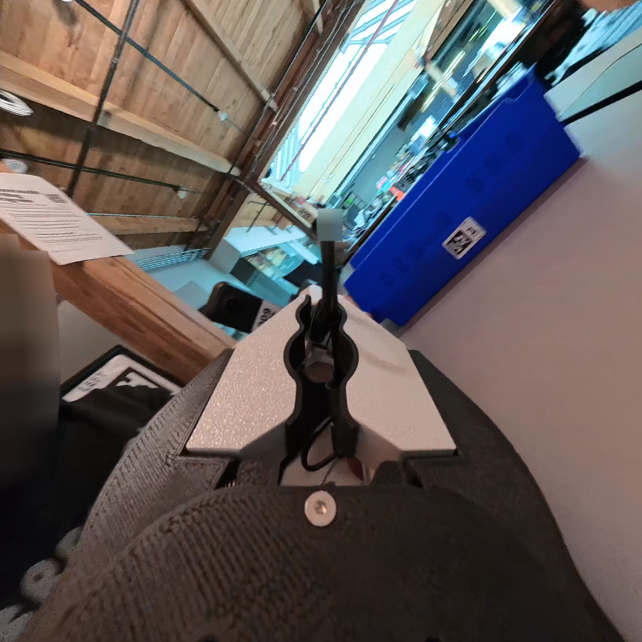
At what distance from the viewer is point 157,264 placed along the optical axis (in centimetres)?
428.0

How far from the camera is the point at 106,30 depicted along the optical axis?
7.248ft

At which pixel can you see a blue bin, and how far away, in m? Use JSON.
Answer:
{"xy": [469, 208], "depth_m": 0.309}

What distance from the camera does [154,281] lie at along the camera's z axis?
101.2 centimetres

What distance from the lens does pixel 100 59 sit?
230.6cm

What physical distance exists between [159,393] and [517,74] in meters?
5.384

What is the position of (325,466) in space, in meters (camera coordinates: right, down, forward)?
(0.005, 0.158, 0.291)

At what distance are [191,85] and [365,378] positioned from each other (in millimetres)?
4517

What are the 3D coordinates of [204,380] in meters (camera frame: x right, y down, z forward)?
(-0.035, 0.018, 0.082)

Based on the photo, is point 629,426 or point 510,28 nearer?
point 629,426

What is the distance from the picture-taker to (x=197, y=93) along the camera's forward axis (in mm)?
3310

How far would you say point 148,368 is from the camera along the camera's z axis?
0.867 metres

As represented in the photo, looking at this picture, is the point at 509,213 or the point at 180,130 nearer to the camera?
the point at 509,213

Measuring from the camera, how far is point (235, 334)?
280.1 centimetres

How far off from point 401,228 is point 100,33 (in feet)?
11.400

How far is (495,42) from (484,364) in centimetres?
675.7

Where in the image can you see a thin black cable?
(327, 274)

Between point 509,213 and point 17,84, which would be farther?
point 17,84

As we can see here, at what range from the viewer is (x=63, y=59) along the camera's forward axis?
211.3 cm
